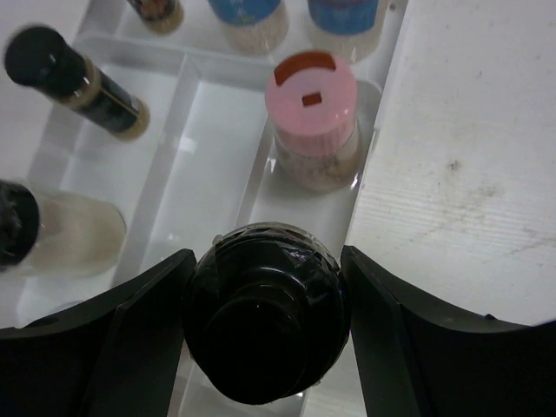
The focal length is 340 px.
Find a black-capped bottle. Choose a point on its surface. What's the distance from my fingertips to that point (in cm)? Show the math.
Where the fingertips would meet: pixel (268, 256), depth ≈ 14.9 cm
Black-capped bottle: pixel (41, 62), depth ≈ 20.6 cm
Ahead = object depth - fingertip depth = 20.6 - 14.9 = 5.7 cm
Right of the fingertips ≈ -14.0 cm
Down from the fingertips ≈ -11.0 cm
Distance = √(ahead² + right² + down²) = √(5.7² + (-14.0)² + (-11.0)²) = 18.7 cm
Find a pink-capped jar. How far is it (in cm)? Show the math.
Location: (311, 89)
Edge pixels: (274, 125), (357, 117)
Apparent size = √((357 - 274)² + (125 - 117)²) = 83 px
Real size ≈ 4.5 cm
Distance = focal length · real size / apparent size = 340 · 4.5 / 83 = 18.4 cm
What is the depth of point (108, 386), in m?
0.073
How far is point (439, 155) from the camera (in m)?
0.264
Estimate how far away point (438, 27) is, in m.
0.281
